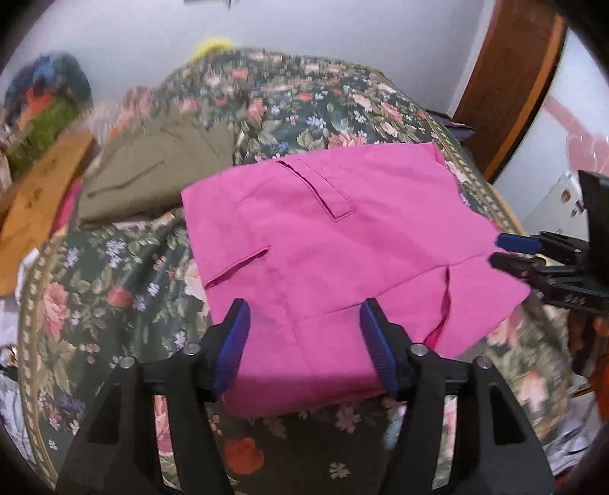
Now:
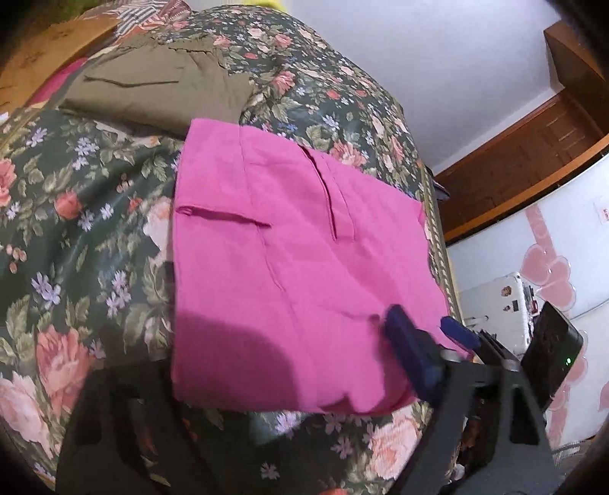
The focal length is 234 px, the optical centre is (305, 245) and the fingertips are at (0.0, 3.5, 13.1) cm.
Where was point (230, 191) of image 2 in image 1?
[230, 240]
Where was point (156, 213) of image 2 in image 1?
[190, 275]
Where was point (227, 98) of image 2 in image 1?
[212, 152]
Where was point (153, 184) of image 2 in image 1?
[181, 252]
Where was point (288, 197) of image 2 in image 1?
[281, 210]
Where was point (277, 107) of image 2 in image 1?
[262, 134]
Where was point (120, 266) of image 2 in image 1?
[177, 328]
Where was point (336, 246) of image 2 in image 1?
[339, 226]
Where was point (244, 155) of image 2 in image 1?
[229, 198]
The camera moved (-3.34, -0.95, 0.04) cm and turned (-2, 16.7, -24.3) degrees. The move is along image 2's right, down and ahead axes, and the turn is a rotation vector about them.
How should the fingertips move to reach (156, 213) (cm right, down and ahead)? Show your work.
Match in image 1: (190, 275)
Lens distortion: too large to triangulate
Depth by eye ≈ 13.4 cm
Right of the camera ≈ -10.1 cm
Down from the camera ≈ -2.1 cm
Offset = (right, down, depth) - fingertips = (-10.1, -2.1, 13.4) - (0.0, 3.5, 13.1) = (-10.1, -5.6, 0.3) cm
Between the fingers? no
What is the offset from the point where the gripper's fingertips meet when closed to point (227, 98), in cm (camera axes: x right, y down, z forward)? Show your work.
Match in image 1: (212, 152)
Lens distortion: too large to triangulate
Depth by eye ≈ 21.5 cm
Right of the camera ≈ -8.8 cm
Down from the camera ≈ -16.5 cm
Offset = (right, down, depth) - fingertips = (-8.8, -16.5, 21.5) - (0.0, 3.5, 13.1) = (-8.8, -20.0, 8.4) cm
Between the fingers? no
